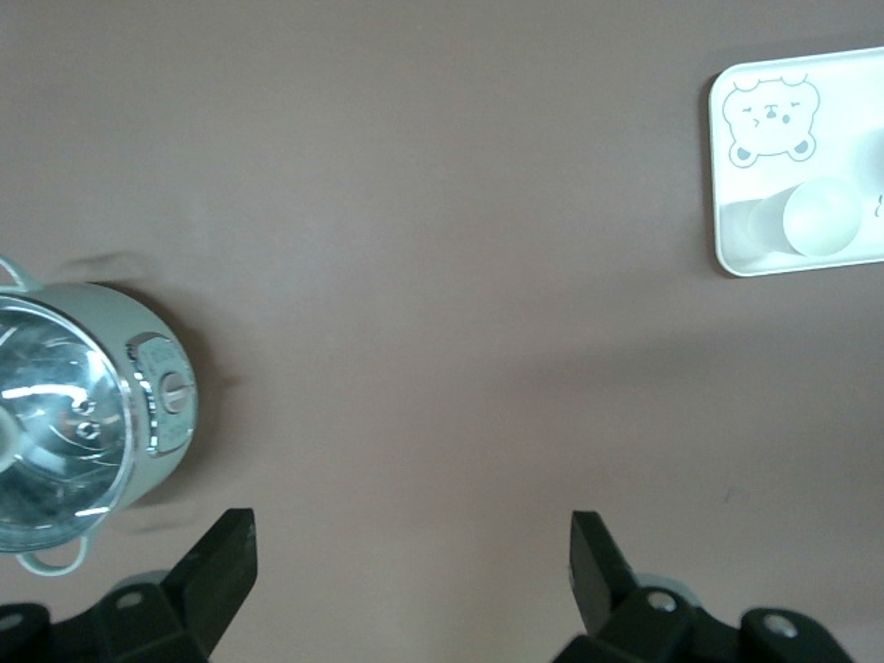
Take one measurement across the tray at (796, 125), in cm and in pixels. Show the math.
Real size ≈ 22.2 cm
Edges: (795, 58), (805, 269)
Size in the image = sqrt((805 - 795)^2 + (269 - 58)^2) = 211 px
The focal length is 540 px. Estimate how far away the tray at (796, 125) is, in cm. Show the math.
Depth = focal length * real size / size in the image = 540 * 22.2 / 211 = 56.8 cm
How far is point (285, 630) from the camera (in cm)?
65.3
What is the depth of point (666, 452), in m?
0.620
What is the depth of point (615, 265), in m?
0.592
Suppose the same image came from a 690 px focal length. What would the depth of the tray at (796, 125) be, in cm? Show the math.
Depth = focal length * real size / size in the image = 690 * 22.2 / 211 = 72.6 cm
